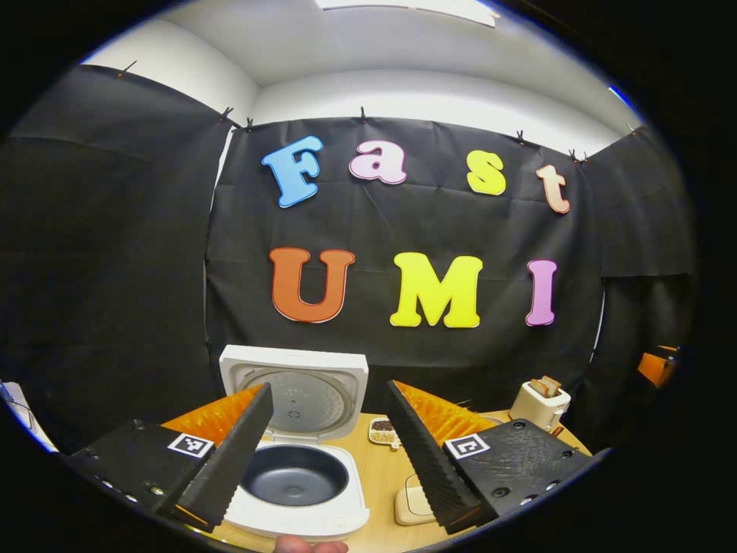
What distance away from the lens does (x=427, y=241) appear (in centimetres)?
85.9

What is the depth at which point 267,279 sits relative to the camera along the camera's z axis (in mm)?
848

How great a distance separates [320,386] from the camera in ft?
1.074

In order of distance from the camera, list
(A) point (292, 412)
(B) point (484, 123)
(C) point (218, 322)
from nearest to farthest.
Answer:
(A) point (292, 412) < (C) point (218, 322) < (B) point (484, 123)

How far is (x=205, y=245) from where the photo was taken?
0.781m

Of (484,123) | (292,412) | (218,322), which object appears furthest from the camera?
(484,123)

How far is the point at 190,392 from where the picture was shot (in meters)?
0.656

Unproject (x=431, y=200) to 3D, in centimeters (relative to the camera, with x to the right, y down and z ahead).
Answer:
(24.1, -32.0, 85.3)

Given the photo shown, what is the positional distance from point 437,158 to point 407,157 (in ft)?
0.405

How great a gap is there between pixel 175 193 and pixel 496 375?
1.428m

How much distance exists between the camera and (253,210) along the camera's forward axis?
2.798 feet

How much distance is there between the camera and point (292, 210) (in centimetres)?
86.1

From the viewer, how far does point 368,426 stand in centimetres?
61.7

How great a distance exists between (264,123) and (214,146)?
0.323 meters

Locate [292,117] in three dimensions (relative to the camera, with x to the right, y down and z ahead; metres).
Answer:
(-0.337, -0.893, 0.919)

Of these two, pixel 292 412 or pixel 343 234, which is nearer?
pixel 292 412

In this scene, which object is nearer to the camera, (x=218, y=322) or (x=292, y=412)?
(x=292, y=412)

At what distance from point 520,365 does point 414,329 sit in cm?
50.3

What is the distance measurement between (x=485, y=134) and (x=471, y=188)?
1.189 ft

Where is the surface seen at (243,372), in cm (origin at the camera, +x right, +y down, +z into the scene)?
(-18.0, 16.3, 30.1)

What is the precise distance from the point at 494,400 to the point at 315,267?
94.4cm

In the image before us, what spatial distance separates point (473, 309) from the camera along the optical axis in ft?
2.767
